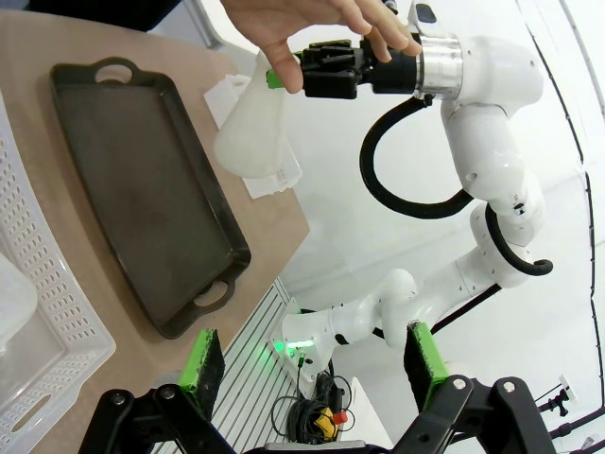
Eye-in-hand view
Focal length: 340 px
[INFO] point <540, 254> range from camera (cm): 160.8
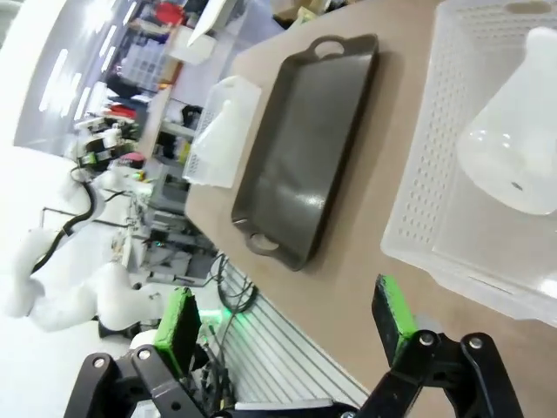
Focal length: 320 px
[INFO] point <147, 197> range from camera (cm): 241.7
